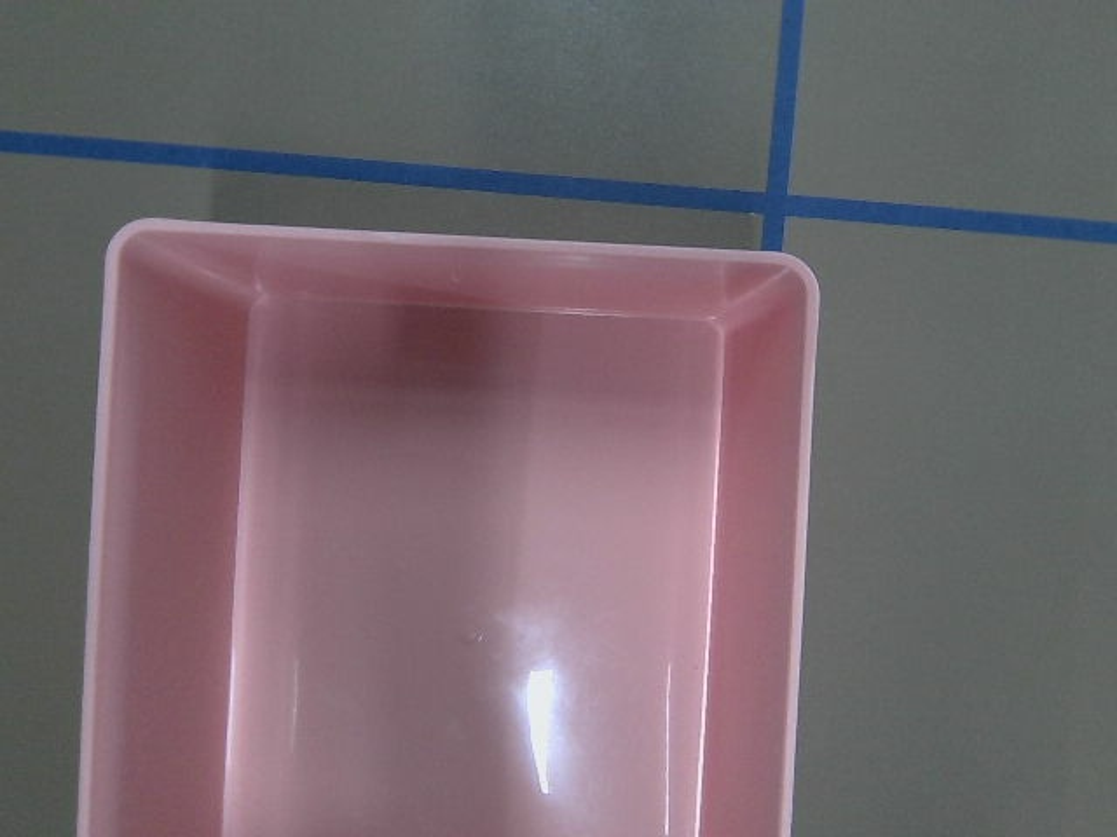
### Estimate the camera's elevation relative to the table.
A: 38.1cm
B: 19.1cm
A

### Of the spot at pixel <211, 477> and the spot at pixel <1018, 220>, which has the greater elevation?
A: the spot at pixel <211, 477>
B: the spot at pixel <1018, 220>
A

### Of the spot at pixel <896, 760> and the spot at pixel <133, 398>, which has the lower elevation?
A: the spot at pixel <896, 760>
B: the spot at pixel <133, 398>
A

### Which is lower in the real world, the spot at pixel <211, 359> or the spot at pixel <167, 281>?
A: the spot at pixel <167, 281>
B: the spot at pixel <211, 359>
B

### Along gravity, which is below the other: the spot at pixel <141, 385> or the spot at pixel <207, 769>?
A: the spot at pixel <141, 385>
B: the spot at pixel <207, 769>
B

